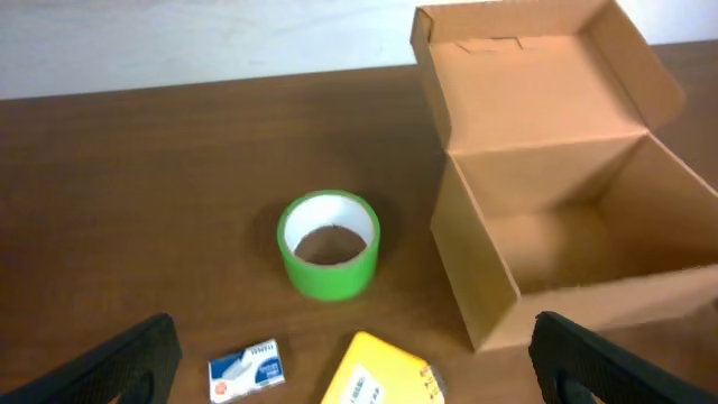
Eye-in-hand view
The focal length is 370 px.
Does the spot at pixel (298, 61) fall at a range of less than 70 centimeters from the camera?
Yes.

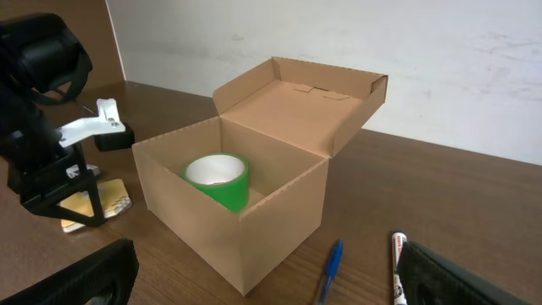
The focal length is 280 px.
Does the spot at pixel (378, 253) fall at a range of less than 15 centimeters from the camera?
No.

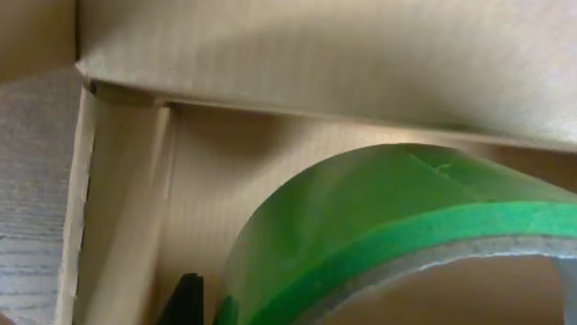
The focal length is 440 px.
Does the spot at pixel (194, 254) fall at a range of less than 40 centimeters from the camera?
Yes.

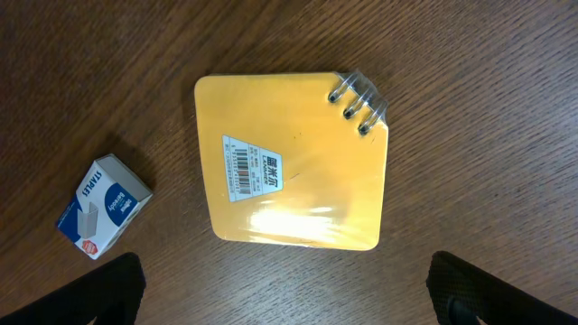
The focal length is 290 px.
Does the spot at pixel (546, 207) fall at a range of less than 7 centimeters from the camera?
No.

